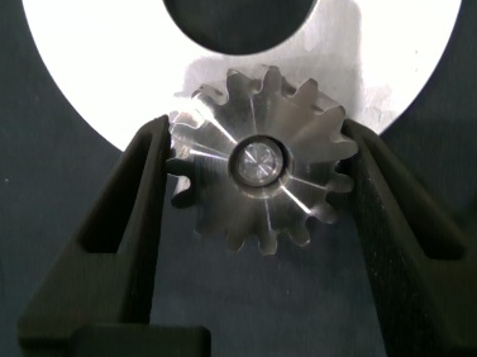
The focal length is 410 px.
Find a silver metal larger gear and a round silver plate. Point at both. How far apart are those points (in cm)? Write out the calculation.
Silver metal larger gear: at (261, 144), depth: about 10.6 cm
Round silver plate: at (128, 67), depth: about 13.3 cm
Gap across the image: about 4.7 cm
Depth gap = 13.3 - 10.6 = 2.7 cm
Straight-line distance = sqrt(gap across the image^2 + depth gap^2) = sqrt(4.7^2 + 2.7^2) = 5.4 cm
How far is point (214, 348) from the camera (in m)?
0.16
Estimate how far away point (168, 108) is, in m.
0.14
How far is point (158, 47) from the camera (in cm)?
13.1
